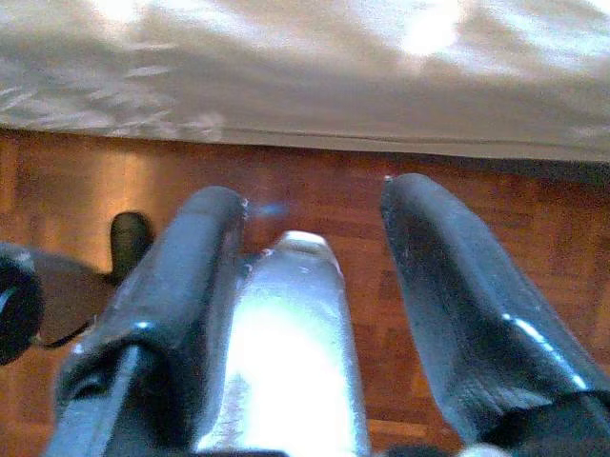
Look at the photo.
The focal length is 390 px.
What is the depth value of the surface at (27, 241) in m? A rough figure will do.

The camera is 0.68 m from the surface at (27, 241).

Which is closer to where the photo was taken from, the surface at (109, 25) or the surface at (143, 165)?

Closer: the surface at (109, 25)

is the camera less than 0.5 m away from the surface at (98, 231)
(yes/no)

No

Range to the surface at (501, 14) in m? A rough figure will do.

The camera is 0.26 m from the surface at (501, 14).

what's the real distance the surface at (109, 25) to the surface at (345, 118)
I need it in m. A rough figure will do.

About 0.20 m apart.

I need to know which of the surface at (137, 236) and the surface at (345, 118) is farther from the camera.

The surface at (137, 236) is farther.

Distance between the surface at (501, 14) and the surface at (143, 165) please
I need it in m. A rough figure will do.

~0.58 m

